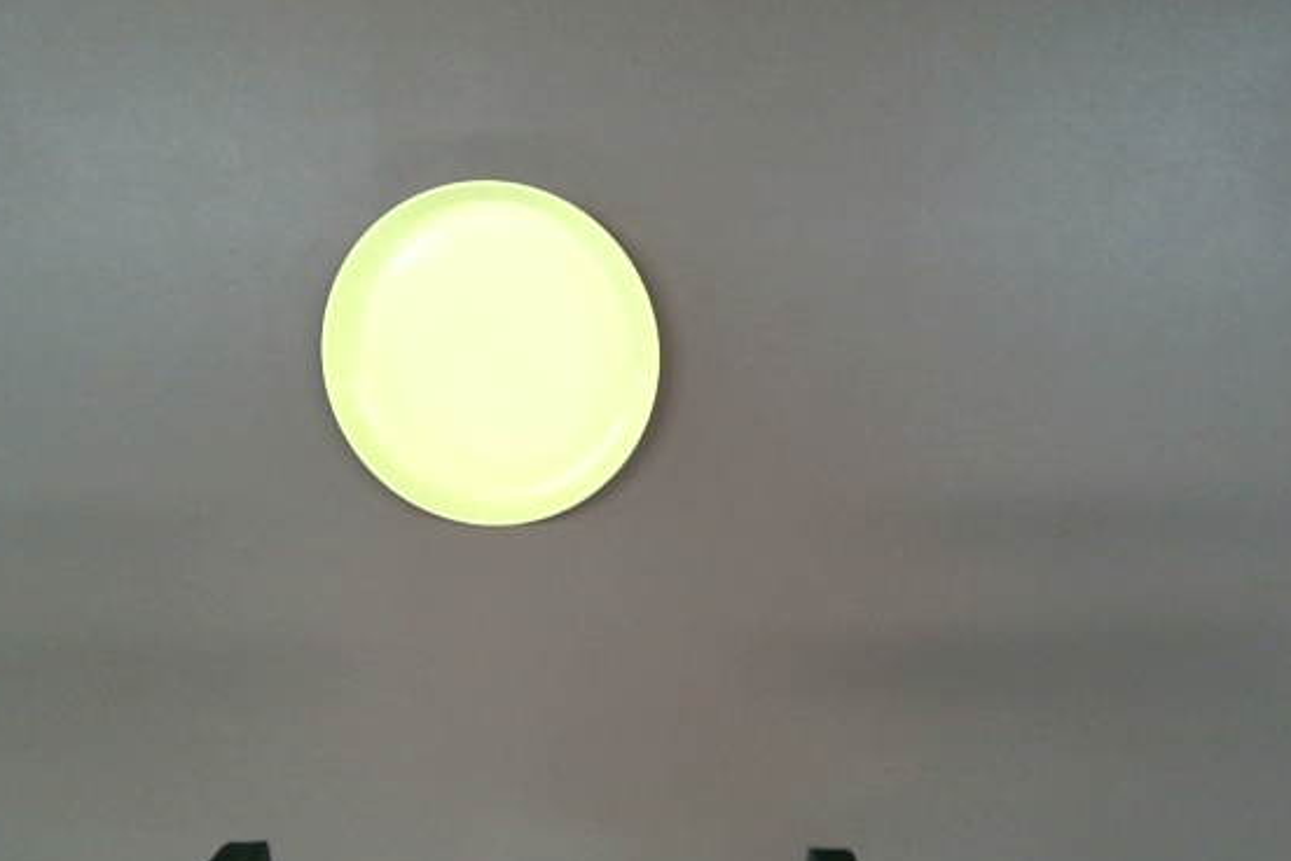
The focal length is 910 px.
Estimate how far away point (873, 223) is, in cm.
47.9
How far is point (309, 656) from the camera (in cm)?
55.4
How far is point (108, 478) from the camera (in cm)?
53.2
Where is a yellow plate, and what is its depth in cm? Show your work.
Location: (492, 340)
Endpoints: (491, 181), (491, 522)
Span in the image = 522 - 181 = 341 px
Physical span ~ 18.4 cm
Depth = focal length * physical span / span in the image = 910 * 18.4 / 341 = 49.1 cm
